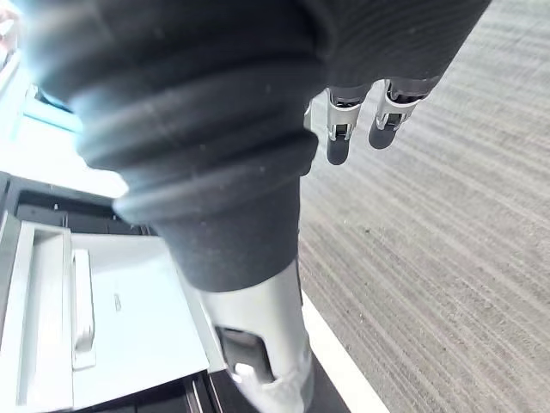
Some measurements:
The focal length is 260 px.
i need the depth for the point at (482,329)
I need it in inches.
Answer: I'd estimate 17.9 in.
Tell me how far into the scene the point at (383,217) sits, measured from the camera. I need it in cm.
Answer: Somewhere near 60.0 cm.
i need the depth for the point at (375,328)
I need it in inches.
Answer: Somewhere near 22.4 in.
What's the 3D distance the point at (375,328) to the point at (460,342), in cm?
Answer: Roughly 15.1 cm in a straight line.
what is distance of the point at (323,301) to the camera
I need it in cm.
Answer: Looks like 66.4 cm.
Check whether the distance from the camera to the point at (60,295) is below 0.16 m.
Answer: no
